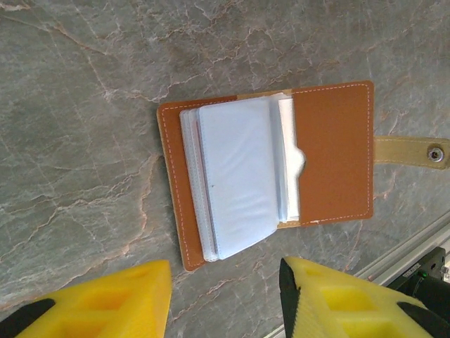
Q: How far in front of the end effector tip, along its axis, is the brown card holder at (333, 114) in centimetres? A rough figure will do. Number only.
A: 12
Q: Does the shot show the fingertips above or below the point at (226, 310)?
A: above
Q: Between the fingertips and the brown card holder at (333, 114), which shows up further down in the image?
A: the fingertips
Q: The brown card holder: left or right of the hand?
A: right
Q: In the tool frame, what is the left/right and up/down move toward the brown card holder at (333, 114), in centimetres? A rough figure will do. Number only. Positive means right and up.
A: [8, 2]
